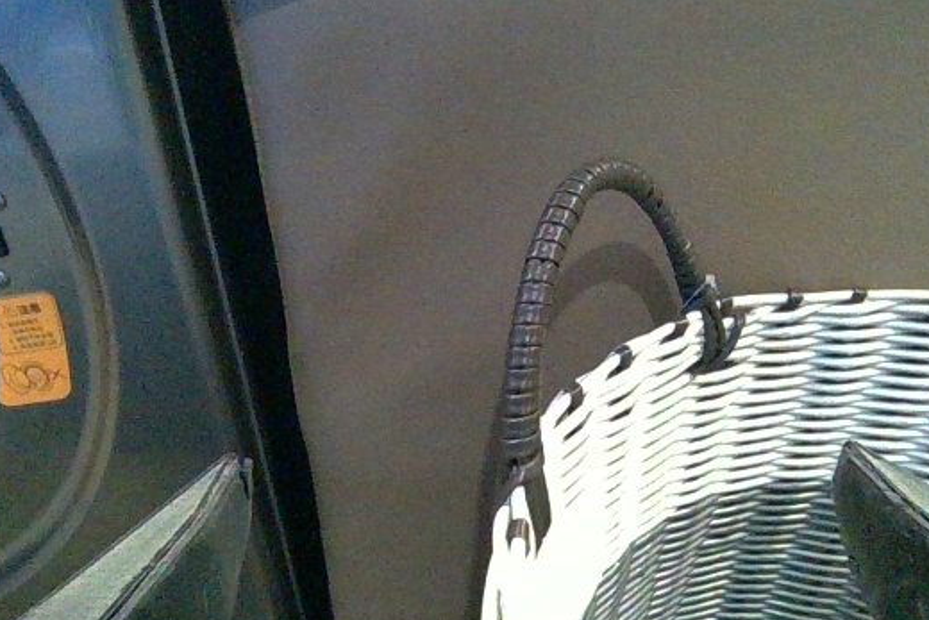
The washing machine @ column 68, row 377 is located 292 millimeters from the end effector's fingertips.
The arm brings its fingertips to the basket @ column 672, row 585 by translating the gripper 102 millimeters right, 247 millimeters down and 177 millimeters forward.
